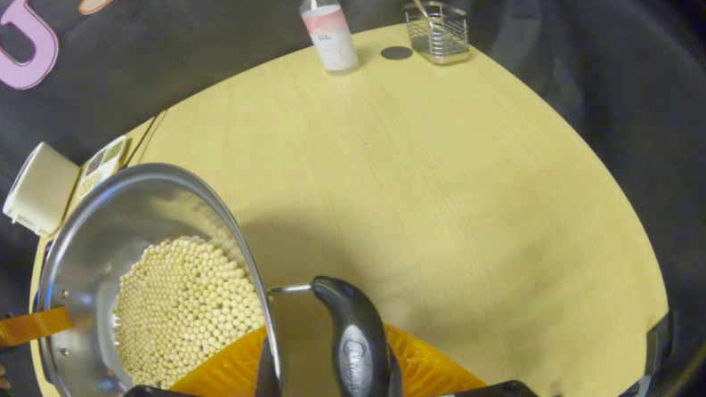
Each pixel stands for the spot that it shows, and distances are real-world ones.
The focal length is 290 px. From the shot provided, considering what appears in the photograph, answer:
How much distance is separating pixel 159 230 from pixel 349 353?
201mm

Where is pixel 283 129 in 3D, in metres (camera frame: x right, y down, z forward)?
(-0.096, -0.112, 0.385)

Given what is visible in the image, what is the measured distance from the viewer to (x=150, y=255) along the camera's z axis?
0.671 ft

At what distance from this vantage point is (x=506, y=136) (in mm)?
304

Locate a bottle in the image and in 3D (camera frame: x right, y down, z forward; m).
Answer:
(328, 27), at (-0.027, -0.286, 0.349)

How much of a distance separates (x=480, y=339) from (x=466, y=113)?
292 millimetres

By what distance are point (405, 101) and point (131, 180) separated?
0.34 metres

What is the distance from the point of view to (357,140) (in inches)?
13.52

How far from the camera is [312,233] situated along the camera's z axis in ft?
0.93

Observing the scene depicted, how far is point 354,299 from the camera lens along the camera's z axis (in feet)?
0.36

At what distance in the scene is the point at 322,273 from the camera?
0.26m

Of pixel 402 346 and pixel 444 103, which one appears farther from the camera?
pixel 444 103

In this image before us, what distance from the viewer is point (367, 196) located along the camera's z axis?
0.30 meters

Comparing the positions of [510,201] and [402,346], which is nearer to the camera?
[402,346]

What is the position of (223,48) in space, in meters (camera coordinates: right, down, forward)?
(-0.248, -0.351, 0.461)

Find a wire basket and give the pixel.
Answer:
[437,31]

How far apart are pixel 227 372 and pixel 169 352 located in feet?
0.45

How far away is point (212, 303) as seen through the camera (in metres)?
0.17

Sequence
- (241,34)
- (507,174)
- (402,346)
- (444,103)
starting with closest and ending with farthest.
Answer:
(402,346)
(507,174)
(444,103)
(241,34)
